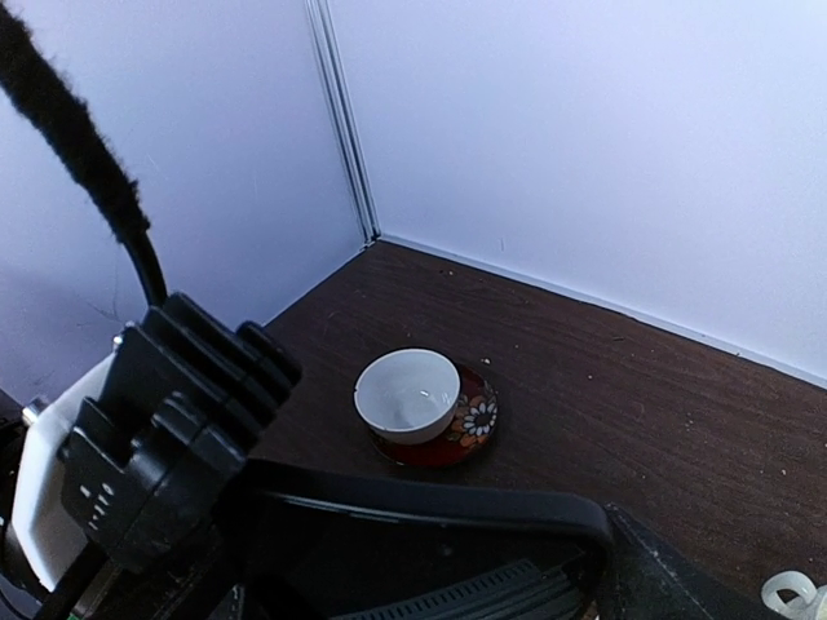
(1) Judging by the image, how wide do you think the white bowl located at column 406, row 394 is? Reply in plain English.
Solution: About 4.5 in, judging by the image.
(2) Give the 3D distance separating the red flowered saucer located at column 472, row 426 and the white bowl located at column 406, row 394. Reply in plain English.
Solution: approx 3.4 in
(3) please estimate depth for the red flowered saucer located at column 472, row 426
Reply in plain English.
Solution: It's 19.4 in away.
